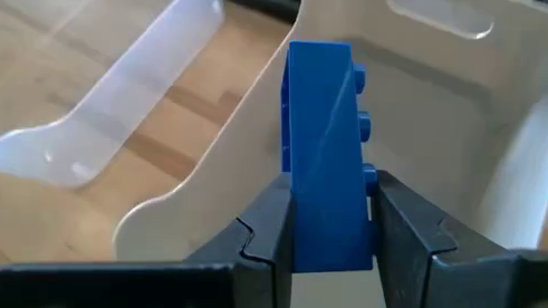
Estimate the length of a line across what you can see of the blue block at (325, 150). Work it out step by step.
Real size ≈ 6.4 cm
Edge pixels: (324, 42), (328, 270)
Apparent size = √((328 - 324)² + (270 - 42)²) = 228 px
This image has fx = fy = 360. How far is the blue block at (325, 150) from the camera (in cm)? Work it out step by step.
Depth = focal length × real size / apparent size = 360 × 6.4 / 228 = 10.1 cm
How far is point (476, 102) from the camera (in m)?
0.235
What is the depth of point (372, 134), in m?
0.235
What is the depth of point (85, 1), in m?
0.308
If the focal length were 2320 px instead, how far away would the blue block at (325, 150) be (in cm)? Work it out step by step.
Depth = focal length × real size / apparent size = 2320 × 6.4 / 228 = 65.1 cm
